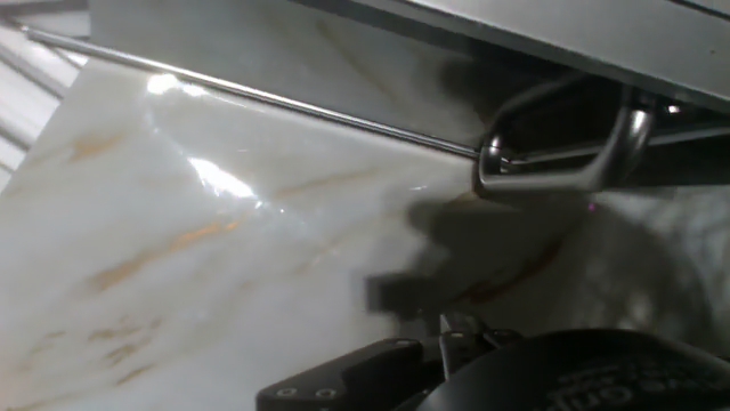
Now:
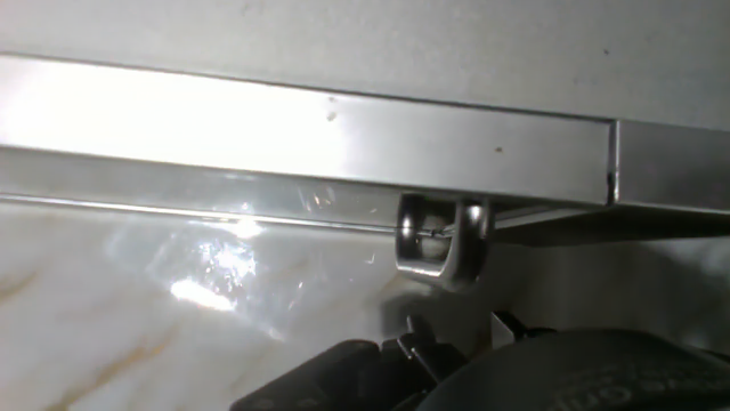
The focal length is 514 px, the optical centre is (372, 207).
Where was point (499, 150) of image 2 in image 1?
[712, 52]
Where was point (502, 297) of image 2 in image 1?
[553, 232]
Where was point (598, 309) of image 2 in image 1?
[638, 258]
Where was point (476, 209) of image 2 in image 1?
[640, 115]
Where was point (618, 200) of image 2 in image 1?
out of view
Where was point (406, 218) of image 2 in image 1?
[495, 138]
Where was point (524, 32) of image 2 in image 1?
out of view
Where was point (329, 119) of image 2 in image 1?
out of view
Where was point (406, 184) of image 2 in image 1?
[625, 67]
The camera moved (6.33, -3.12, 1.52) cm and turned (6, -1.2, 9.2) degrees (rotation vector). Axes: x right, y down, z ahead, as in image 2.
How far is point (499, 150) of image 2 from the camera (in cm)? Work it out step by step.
In image 1: (712, 52)
Lens distortion: small
With the camera's turn undone = (712, 52) rotated by (-6, 1.2, -9.2) degrees = (692, 56)
Shift in x = 692 - 499 = 193 px
Pixels from centre = 692 - 372 = 320 px
Depth = (focal length * move right - pixels from centre * move ahead) / shift = (514 * 6.33 - 320 * 1.52) / 193 = (3253.62 - 486.4) / 193 = 2767.22 / 193 = 14.3 cm
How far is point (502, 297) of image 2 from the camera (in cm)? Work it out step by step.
In image 1: (553, 232)
Lens distortion: small
With the camera's turn undone = (553, 232) rotated by (-6, 1.2, -9.2) degrees = (573, 256)
Shift in x = 573 - 502 = 71 px
Pixels from centre = 573 - 372 = 201 px
Depth = (focal length * move right - pixels from centre * move ahead) / shift = (514 * 6.33 - 201 * 1.52) / 71 = (3253.62 - 305.52) / 71 = 2948.1 / 71 = 41.5 cm
